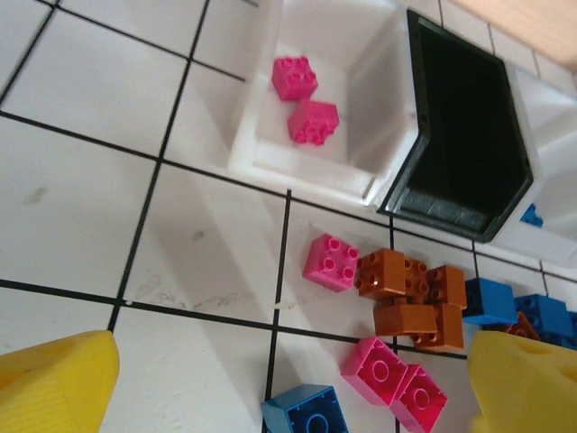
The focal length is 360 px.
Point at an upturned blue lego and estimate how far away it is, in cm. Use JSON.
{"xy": [306, 416], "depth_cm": 18.9}
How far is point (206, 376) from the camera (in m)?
0.213
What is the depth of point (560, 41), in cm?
57.2
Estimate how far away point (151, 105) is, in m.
0.263
